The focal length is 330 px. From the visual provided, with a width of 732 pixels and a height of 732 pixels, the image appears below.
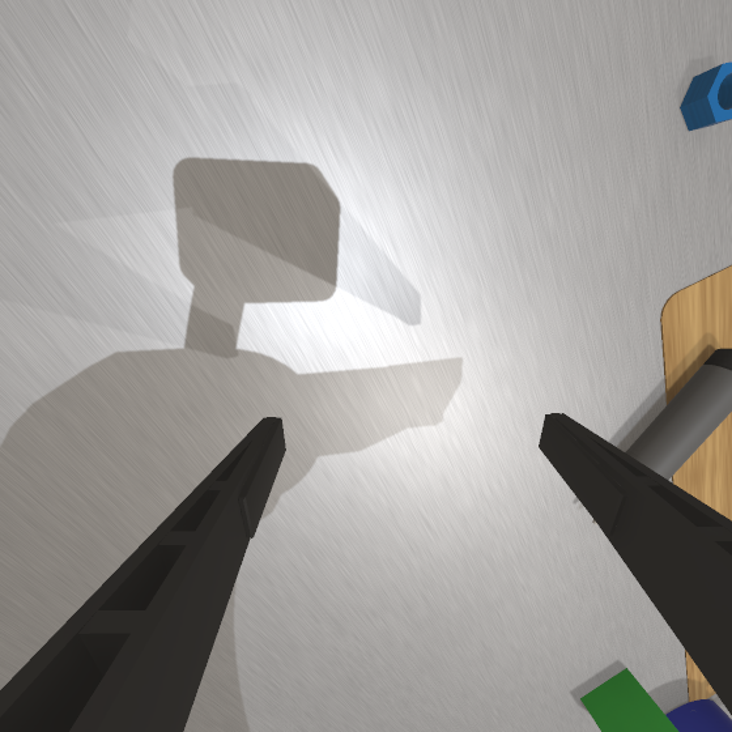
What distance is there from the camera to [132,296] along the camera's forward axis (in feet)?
0.325

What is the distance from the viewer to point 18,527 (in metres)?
0.113

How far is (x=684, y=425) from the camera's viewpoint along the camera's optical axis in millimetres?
142

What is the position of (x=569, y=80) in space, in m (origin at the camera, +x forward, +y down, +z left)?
(0.106, -0.091, -0.065)

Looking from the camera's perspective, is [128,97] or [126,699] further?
[128,97]

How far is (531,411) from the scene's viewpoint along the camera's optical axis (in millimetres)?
142

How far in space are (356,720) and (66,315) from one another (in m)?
0.238

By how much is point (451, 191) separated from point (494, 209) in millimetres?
17

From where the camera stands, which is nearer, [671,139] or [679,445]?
[671,139]

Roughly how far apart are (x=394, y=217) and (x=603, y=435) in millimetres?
138

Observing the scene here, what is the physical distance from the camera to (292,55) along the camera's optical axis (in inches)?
3.53

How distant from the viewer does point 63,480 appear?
11.1cm

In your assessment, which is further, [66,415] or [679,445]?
[679,445]

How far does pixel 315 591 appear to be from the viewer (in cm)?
14.8

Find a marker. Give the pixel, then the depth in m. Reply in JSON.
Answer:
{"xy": [688, 417], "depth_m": 0.142}

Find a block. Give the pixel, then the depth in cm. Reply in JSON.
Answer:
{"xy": [625, 706], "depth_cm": 20.9}

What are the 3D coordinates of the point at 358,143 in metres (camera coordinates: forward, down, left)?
(0.099, -0.066, 0.002)

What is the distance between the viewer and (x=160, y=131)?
89 millimetres

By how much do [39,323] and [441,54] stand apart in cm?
14.0

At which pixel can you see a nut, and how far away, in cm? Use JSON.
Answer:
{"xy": [705, 98], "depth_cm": 10.8}
